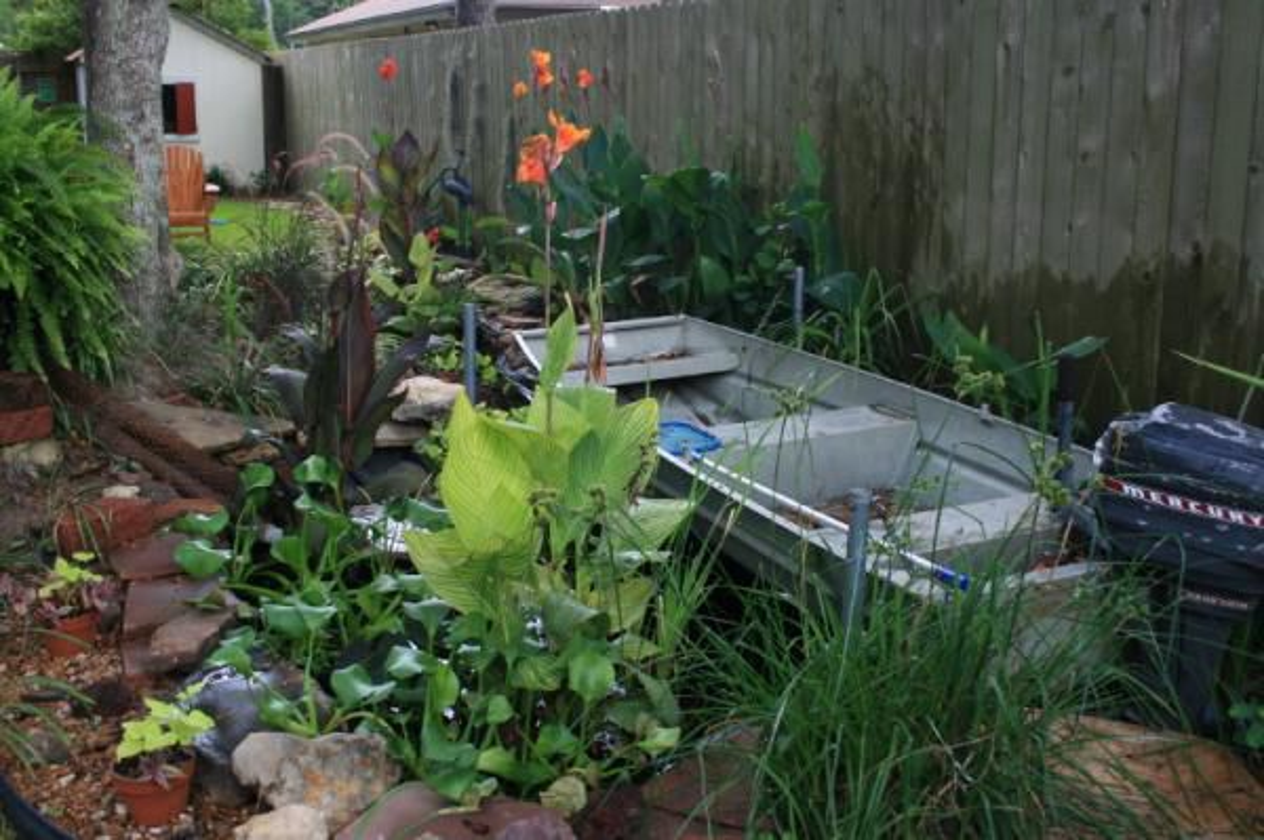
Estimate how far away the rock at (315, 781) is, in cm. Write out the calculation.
Endpoints: (233, 773), (400, 776)
Physical size ≈ 35.1 cm
Apparent size = √((400 - 233)² + (776 - 773)²) = 167 px
Focal length ≈ 1500 px
Depth = focal length × physical size / apparent size = 1500 × 35.1 / 167 = 315.3 cm
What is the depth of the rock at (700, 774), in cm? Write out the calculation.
Endpoints: (640, 789), (756, 788)
Physical size ≈ 23.6 cm
Apparent size = √((756 - 640)² + (789 - 788)²) = 116 px
Depth = focal length × physical size / apparent size = 1500 × 23.6 / 116 = 305.2 cm
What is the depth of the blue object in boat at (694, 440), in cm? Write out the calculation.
Endpoints: (658, 435), (723, 444)
Physical size ≈ 20.8 cm
Apparent size = √((723 - 658)² + (444 - 435)²) = 66 px
Depth = focal length × physical size / apparent size = 1500 × 20.8 / 66 = 472.7 cm
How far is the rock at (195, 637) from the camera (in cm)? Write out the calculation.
Endpoints: (146, 654), (233, 619)
Physical size ≈ 23.5 cm
Apparent size = √((233 - 146)² + (654 - 619)²) = 94 px
Depth = focal length × physical size / apparent size = 1500 × 23.5 / 94 = 375.0 cm
